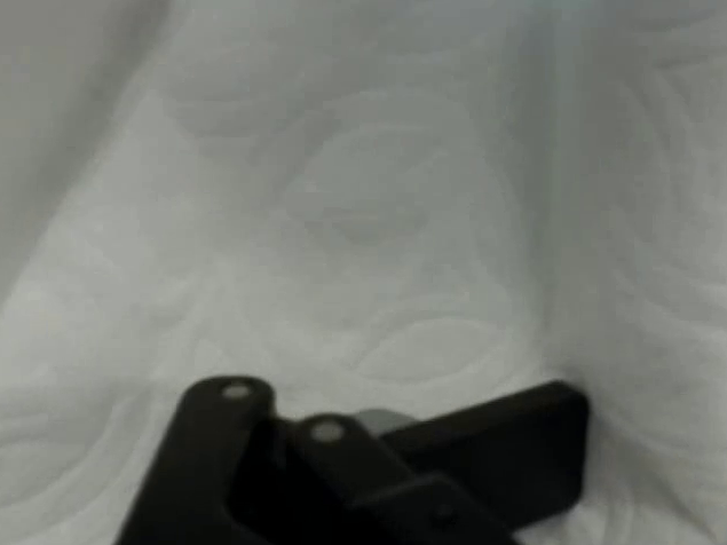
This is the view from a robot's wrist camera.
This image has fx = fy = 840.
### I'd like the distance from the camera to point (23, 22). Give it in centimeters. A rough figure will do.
15 centimeters

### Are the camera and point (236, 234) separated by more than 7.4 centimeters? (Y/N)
Y

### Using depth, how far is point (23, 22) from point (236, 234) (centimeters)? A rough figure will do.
5 centimeters

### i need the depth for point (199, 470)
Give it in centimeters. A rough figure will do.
11 centimeters

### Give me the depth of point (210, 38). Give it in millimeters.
161 millimeters

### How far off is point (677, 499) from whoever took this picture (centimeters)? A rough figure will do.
13 centimeters

